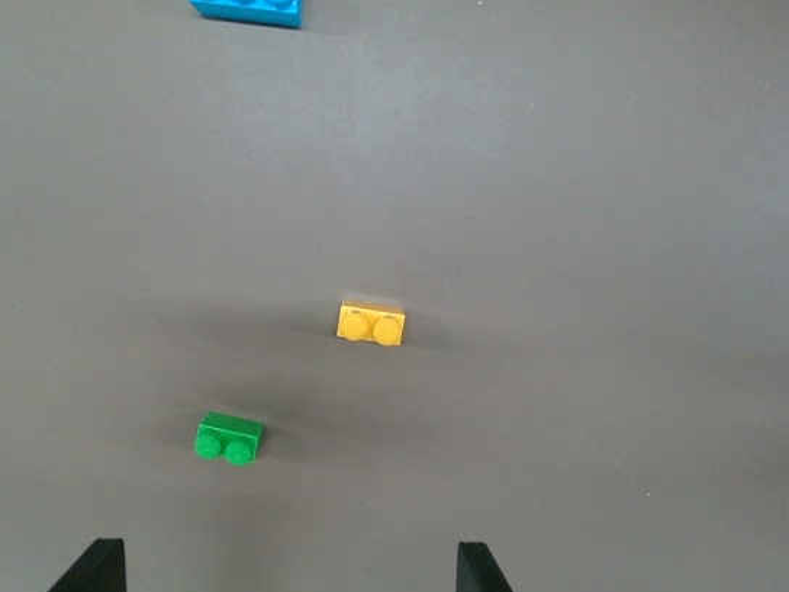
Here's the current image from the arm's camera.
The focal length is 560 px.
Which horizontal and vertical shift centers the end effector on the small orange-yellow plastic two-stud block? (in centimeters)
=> right: 4.1 centimetres, up: 4.8 centimetres
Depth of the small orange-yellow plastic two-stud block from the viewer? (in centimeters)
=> 54.3 centimetres
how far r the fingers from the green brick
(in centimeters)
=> 43.3 centimetres
